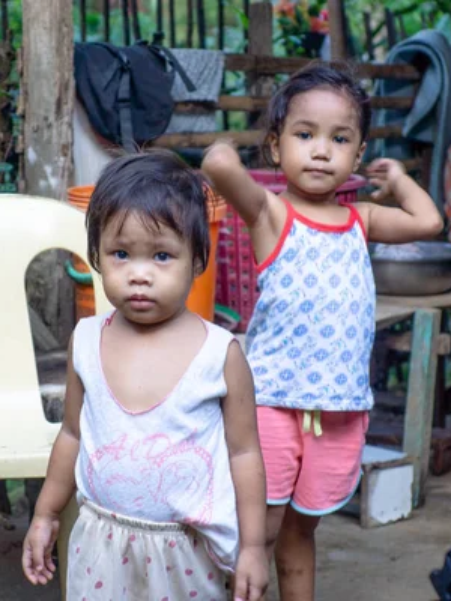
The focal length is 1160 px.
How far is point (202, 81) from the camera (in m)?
4.219
